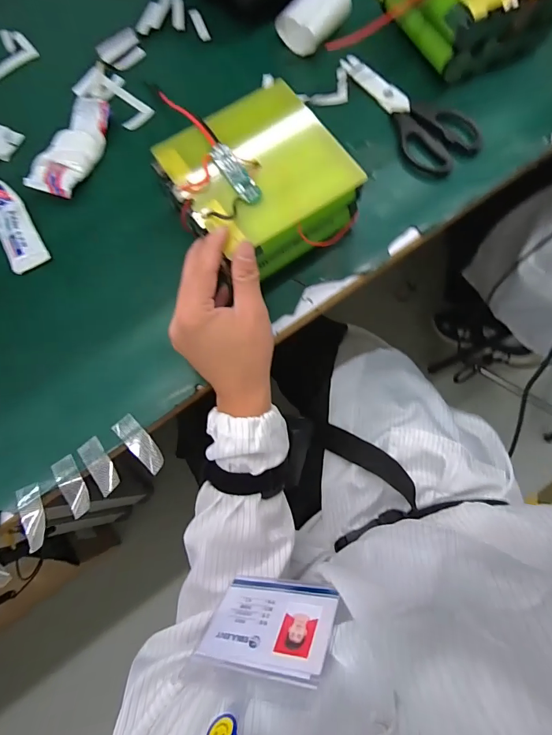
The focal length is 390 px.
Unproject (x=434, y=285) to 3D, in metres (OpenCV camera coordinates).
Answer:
(0.389, -0.201, 0.956)

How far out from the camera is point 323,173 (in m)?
0.347

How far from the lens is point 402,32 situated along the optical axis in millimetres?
453

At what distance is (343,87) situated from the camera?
17.78 inches

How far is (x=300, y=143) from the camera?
13.73 inches

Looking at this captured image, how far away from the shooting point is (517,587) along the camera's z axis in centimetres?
19.1

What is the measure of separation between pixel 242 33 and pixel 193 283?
37.9 cm

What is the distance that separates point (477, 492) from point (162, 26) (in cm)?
68.3

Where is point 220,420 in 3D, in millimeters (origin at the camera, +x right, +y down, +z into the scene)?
(-47, 45, 329)

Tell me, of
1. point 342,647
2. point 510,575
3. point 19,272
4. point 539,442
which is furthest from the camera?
point 539,442

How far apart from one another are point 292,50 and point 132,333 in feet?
1.319

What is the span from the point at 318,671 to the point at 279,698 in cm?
2.7

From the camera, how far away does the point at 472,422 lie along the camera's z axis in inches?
20.55

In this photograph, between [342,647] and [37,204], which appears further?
[37,204]

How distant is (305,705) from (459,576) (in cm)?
11.4

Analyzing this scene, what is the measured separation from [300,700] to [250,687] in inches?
1.37

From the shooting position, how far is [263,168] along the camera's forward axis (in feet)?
1.127

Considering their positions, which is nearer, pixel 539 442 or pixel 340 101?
pixel 340 101

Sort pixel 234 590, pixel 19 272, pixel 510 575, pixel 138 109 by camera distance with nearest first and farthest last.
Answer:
pixel 510 575 < pixel 234 590 < pixel 19 272 < pixel 138 109

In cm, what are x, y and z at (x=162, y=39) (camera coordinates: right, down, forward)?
(-14.3, -41.5, 49.2)

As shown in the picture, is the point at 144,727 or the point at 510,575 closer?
the point at 510,575

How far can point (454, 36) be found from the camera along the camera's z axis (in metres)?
0.398

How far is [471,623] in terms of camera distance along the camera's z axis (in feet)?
0.577
